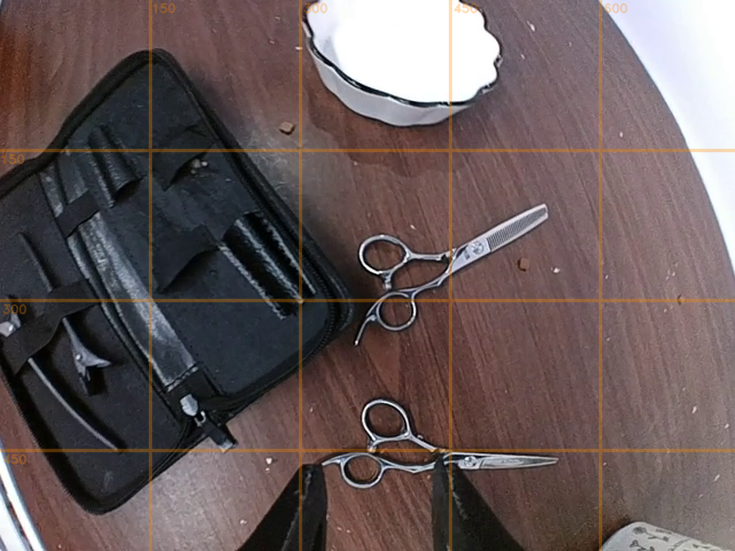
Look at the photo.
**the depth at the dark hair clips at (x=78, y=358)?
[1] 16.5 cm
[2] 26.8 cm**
1

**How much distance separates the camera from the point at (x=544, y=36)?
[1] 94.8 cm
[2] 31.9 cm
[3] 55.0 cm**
2

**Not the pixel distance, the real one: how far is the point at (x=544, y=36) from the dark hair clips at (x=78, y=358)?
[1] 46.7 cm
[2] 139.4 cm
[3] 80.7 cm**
1

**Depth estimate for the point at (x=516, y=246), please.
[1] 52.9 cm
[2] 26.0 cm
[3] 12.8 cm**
2

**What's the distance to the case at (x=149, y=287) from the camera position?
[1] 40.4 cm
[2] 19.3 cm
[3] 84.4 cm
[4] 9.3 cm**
2

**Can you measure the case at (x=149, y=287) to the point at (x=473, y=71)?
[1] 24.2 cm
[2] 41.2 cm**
1

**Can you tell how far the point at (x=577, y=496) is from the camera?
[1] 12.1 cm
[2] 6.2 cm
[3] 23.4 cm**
3

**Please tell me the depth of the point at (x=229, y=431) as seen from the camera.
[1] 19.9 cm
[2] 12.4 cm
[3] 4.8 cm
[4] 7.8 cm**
1

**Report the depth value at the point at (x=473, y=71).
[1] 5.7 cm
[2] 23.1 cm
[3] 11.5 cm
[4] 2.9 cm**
2

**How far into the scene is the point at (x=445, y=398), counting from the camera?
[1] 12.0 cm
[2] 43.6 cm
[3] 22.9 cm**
3

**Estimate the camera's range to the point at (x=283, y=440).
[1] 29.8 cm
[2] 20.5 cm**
2

